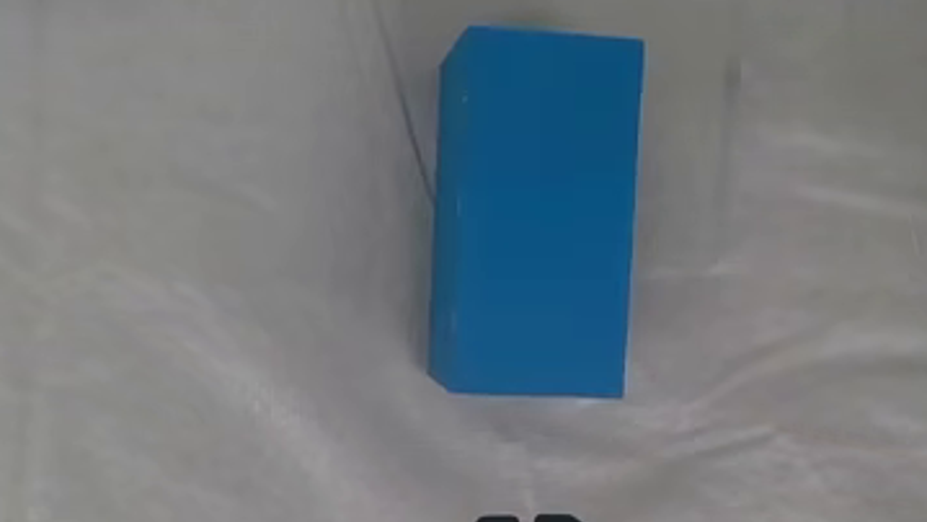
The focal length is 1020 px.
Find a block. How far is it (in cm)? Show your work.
Pixel: (540, 109)
Opposite edges: (524, 393), (543, 32)
Size in pixels = √((543 − 524)² + (393 − 32)²) = 361 px
Real size ≈ 7.8 cm
Distance from the camera = focal length × real size ÷ size in pixels = 1020 × 7.8 ÷ 361 = 22.0 cm
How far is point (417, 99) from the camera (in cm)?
25.2
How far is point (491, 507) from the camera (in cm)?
26.6
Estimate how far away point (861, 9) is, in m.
0.264
